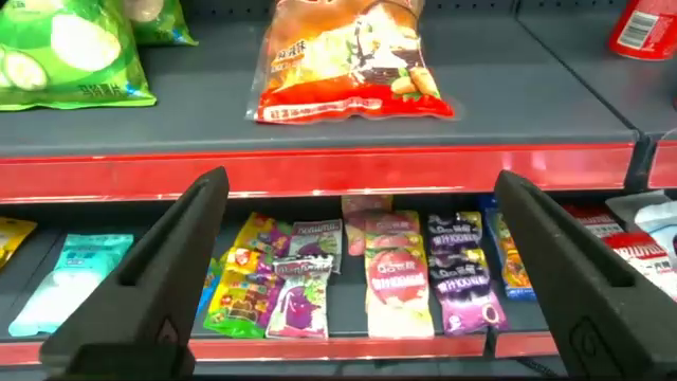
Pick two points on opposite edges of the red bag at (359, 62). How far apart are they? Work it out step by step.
Real size ≈ 15.3 cm
Edges: (258, 62), (424, 62)
Size in the image = 424 - 258 = 166 px
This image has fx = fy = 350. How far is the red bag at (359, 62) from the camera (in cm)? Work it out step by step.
Depth = focal length × real size / size in the image = 350 × 15.3 / 166 = 32.3 cm
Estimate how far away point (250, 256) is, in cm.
66.7
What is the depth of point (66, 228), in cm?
70.3
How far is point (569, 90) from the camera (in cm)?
34.4
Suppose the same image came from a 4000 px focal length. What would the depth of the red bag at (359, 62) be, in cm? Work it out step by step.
Depth = focal length × real size / size in the image = 4000 × 15.3 / 166 = 368.7 cm
